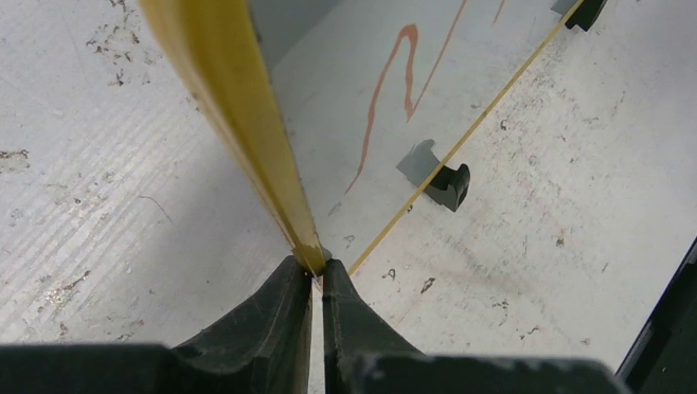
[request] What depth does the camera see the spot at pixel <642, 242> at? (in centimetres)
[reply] Approximately 31.5cm
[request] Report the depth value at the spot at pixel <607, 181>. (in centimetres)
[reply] Approximately 30.2cm
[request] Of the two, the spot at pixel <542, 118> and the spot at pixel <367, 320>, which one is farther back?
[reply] The spot at pixel <542, 118>
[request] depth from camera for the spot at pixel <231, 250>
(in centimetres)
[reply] Approximately 21.4cm
